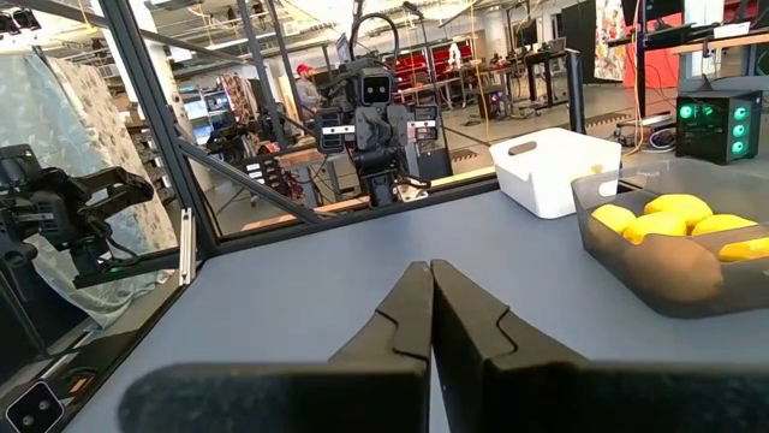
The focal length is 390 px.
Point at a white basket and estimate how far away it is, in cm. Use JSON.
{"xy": [572, 149], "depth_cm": 67.4}
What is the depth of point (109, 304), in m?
2.790
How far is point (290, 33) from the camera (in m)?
3.711
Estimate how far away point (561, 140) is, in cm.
70.3
